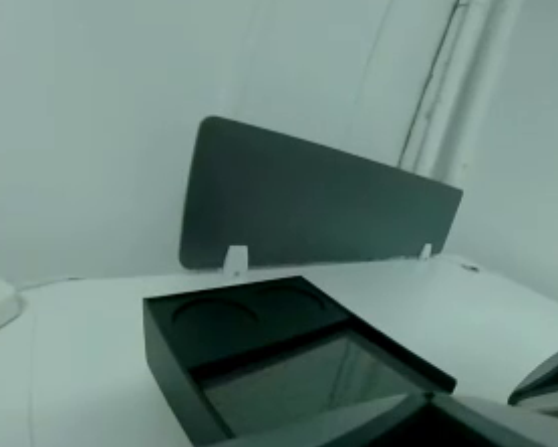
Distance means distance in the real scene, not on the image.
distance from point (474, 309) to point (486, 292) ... 163mm
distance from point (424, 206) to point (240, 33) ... 594mm
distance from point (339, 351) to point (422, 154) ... 669mm
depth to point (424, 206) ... 763mm
